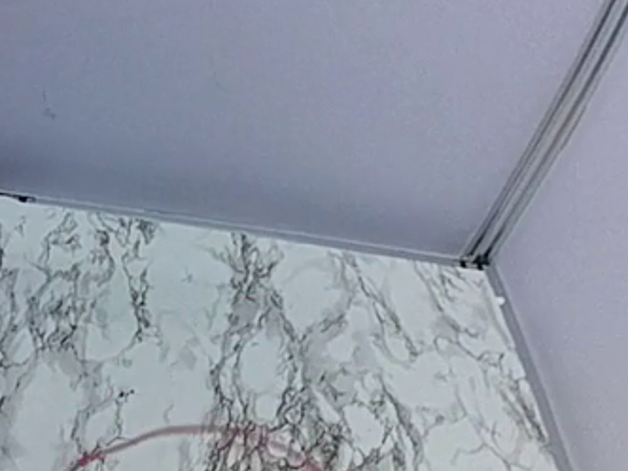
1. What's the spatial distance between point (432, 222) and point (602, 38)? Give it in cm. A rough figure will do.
It's about 35 centimeters.
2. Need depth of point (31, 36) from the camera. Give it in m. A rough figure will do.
That's 0.65 meters.
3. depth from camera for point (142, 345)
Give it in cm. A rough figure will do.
Point (142, 345) sits about 62 centimeters away.
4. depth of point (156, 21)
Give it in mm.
I'd say 672 millimeters.
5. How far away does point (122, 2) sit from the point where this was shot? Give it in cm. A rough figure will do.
That's 65 centimeters.
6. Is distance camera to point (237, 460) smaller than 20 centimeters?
no
